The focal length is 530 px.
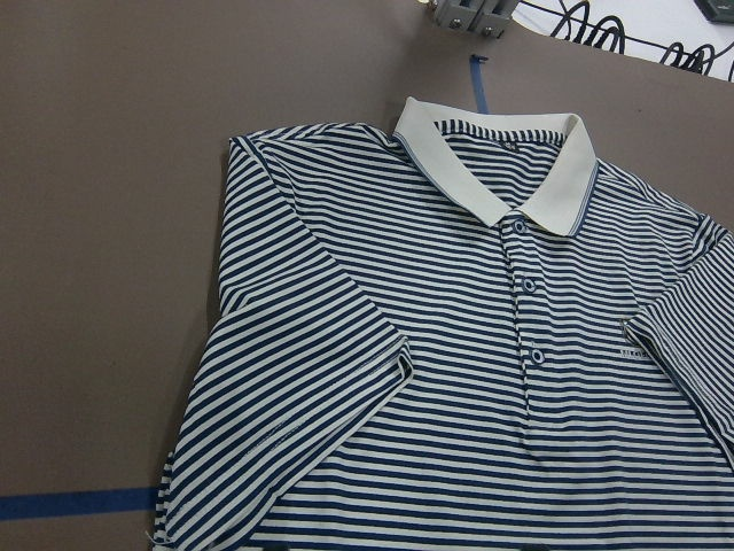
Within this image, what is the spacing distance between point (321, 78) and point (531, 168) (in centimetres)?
18.0

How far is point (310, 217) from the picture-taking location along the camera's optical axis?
0.348 metres

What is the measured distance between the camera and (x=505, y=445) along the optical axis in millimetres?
321

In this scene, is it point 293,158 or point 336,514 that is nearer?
point 336,514

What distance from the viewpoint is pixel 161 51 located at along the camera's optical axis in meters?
0.369

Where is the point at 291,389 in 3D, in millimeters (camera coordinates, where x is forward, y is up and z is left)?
(290, -60, 41)

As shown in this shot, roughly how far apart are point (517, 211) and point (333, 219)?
0.465ft

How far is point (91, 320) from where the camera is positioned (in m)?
0.278

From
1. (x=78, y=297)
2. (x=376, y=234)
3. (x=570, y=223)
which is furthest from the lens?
(x=570, y=223)

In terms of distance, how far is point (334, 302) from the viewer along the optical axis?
322mm

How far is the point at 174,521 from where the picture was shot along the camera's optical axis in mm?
244

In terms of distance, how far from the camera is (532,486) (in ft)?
1.038

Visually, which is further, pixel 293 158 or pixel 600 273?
pixel 600 273

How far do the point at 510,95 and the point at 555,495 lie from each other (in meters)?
0.328

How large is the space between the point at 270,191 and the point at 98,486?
0.614 feet

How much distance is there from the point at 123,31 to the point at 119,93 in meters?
0.056

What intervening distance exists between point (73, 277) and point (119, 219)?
4.2 centimetres

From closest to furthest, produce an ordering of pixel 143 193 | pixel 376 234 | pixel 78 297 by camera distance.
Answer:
pixel 78 297 < pixel 143 193 < pixel 376 234

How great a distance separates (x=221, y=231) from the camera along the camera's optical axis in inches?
12.68

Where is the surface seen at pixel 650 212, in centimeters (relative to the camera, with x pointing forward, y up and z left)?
(45.7, 5.6, -24.3)

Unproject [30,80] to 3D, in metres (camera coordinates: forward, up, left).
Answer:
(0.327, 0.122, 0.208)

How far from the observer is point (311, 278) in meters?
0.324

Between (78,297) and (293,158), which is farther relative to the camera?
(293,158)
